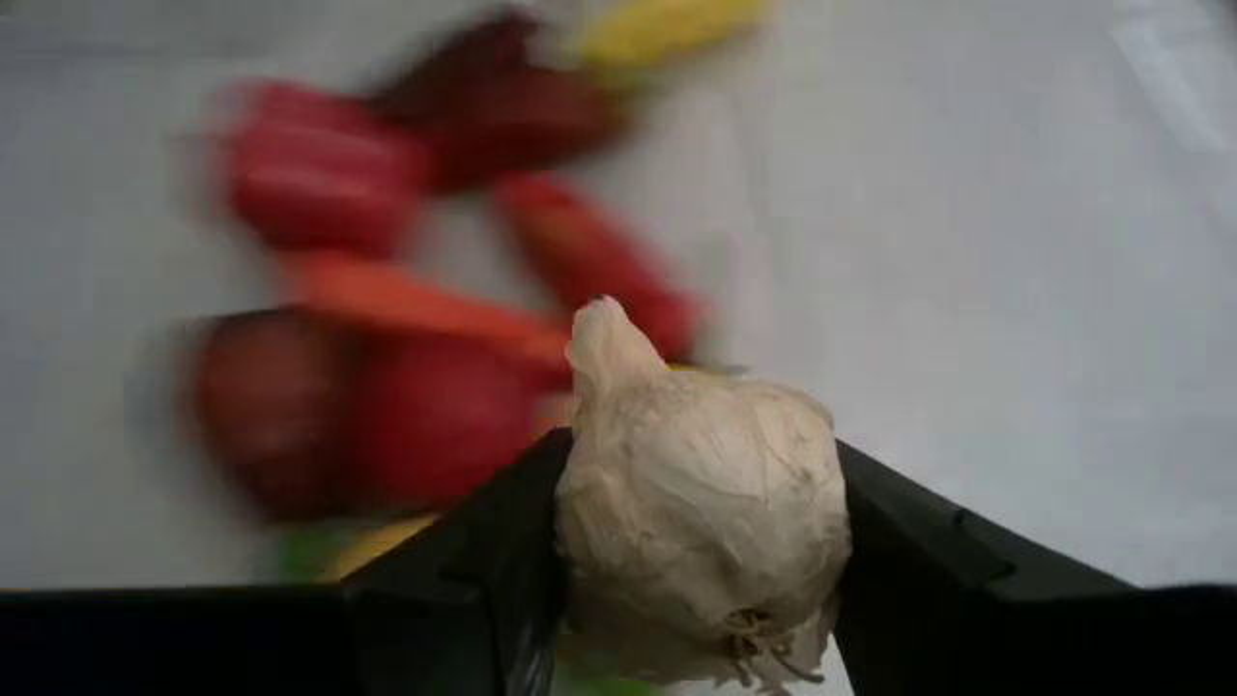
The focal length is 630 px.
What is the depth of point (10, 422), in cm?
27.2
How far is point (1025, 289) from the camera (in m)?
0.286
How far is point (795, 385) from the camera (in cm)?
27.0
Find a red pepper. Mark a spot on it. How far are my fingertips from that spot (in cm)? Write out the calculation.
Where the fingertips would meet: at (693, 461), depth ≈ 10.9 cm
Red pepper: at (329, 171), depth ≈ 25.5 cm
Forward = object depth − fingertip depth = 25.5 − 10.9 = 14.6 cm
Right of the fingertips ≈ -13.4 cm
Down from the fingertips ≈ -9.3 cm
Straight-line distance = √(forward² + right² + down²) = √(14.6² + (-13.4)² + (-9.3)²) = 21.9 cm
